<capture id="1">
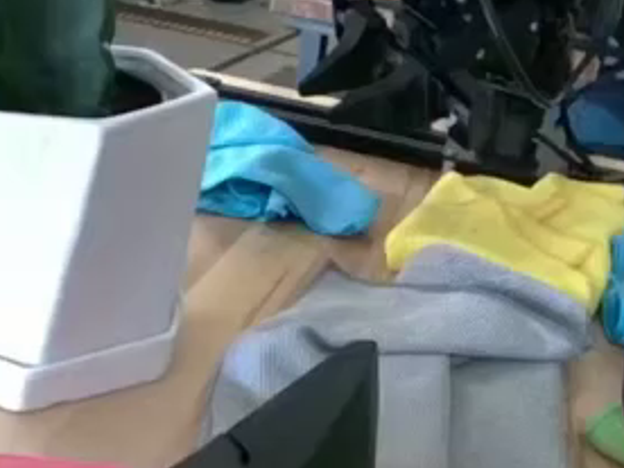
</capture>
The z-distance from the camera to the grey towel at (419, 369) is 380 millimetres.
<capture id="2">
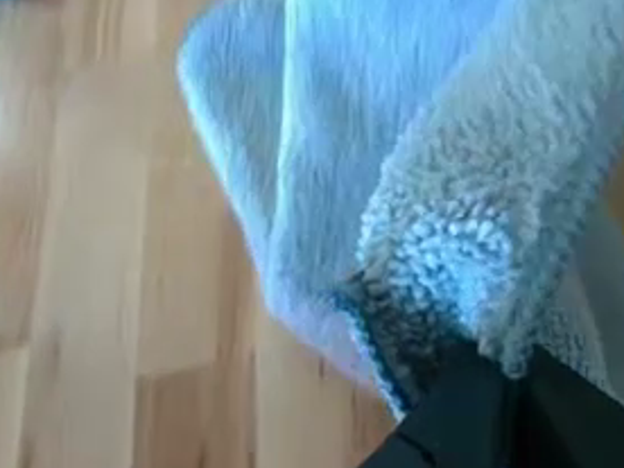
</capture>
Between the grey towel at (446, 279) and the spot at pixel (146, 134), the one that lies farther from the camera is the spot at pixel (146, 134).
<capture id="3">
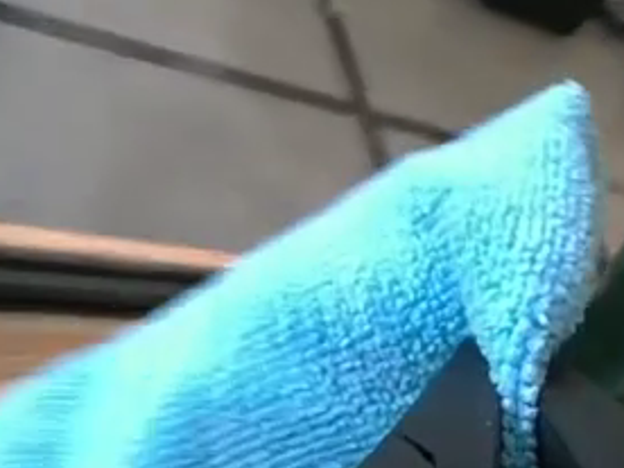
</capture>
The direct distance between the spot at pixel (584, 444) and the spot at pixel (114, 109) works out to 1883 millimetres.
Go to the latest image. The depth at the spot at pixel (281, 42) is 2365 millimetres.
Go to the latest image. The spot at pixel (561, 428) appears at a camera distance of 72 millimetres.
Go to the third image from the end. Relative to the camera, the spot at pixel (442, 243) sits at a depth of 487 millimetres.
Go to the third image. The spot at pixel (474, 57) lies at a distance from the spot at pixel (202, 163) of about 1492 millimetres.
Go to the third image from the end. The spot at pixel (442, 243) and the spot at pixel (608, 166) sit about 322 millimetres from each other.
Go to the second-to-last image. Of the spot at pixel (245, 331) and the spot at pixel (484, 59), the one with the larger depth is the spot at pixel (245, 331).
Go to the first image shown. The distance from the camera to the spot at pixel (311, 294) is 474 millimetres.
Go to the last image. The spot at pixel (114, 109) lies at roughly 1860 millimetres from the camera.
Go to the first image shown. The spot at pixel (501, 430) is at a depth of 359 millimetres.
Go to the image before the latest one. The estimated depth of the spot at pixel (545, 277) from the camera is 98 millimetres.
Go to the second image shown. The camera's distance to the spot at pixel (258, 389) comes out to 234 millimetres.
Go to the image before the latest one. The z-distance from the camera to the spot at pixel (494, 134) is 110 millimetres.
